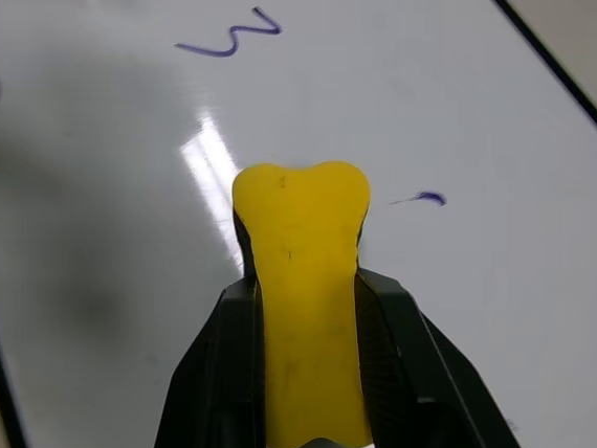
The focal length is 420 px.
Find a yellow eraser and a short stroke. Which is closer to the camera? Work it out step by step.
Yellow eraser: at (301, 307), depth ≈ 9.5 cm
Short stroke: at (419, 197), depth ≈ 13.6 cm
Compare the depths: 9.5 < 13.6
Closer to the camera: yellow eraser
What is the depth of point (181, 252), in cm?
12.6
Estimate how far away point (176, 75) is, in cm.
14.4
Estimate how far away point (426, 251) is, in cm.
13.1
